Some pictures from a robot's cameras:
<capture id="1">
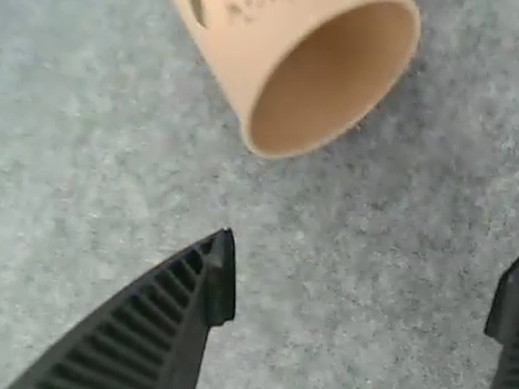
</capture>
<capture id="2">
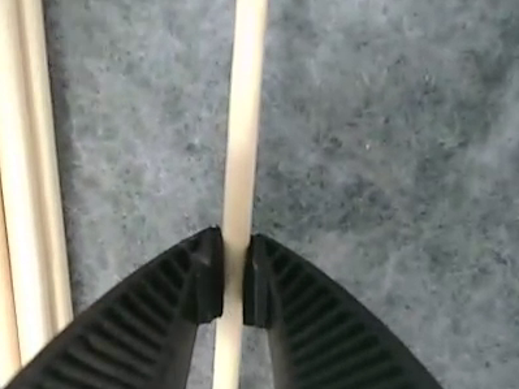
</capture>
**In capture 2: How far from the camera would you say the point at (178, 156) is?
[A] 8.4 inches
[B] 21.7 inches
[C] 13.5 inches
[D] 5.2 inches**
D

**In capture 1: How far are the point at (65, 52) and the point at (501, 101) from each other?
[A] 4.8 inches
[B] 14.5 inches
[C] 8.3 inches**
C

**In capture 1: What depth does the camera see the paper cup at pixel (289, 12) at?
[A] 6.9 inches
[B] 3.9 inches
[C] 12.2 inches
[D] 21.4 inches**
A

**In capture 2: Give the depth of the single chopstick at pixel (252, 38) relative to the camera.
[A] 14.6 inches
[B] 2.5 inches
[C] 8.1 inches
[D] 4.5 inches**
D

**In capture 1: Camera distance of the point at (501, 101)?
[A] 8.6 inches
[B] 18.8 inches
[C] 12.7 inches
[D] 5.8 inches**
A

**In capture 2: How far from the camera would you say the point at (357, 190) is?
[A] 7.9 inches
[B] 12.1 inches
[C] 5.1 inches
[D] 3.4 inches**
C

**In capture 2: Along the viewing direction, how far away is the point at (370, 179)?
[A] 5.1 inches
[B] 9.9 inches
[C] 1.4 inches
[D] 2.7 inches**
A

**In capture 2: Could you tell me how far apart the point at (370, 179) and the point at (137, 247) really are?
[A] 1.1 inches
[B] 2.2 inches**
B

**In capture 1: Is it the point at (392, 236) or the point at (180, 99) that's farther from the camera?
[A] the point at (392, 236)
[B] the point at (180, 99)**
B

